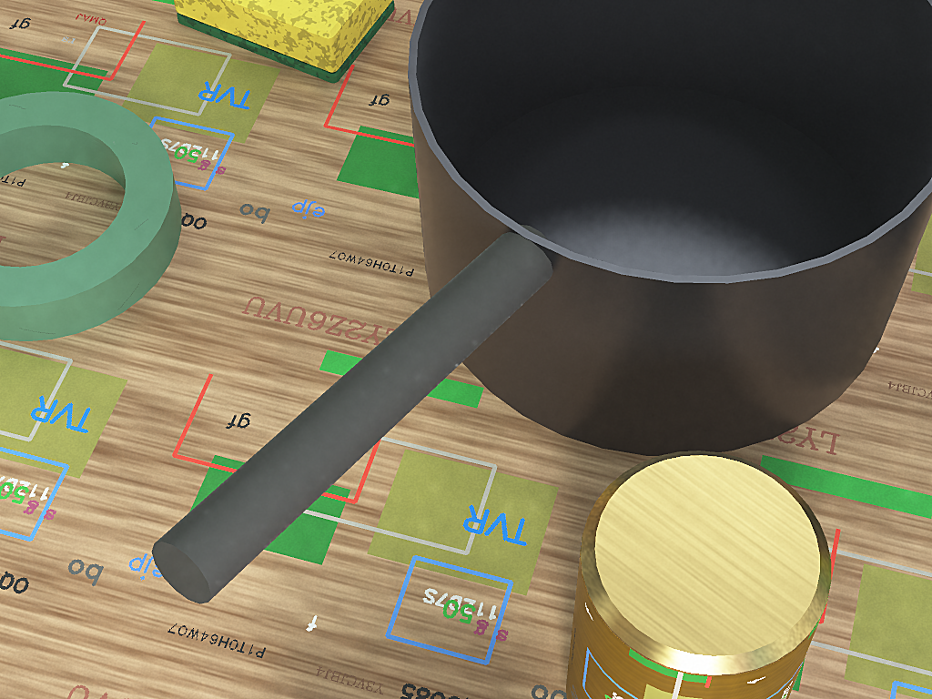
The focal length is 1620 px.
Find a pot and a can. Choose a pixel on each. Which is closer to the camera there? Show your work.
Pot: pixel (636, 186), depth ≈ 69.3 cm
Can: pixel (696, 583), depth ≈ 47.0 cm
Comparison: 47.0 < 69.3
Answer: can
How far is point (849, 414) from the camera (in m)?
0.632
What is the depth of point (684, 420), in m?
0.599
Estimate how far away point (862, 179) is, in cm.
68.5
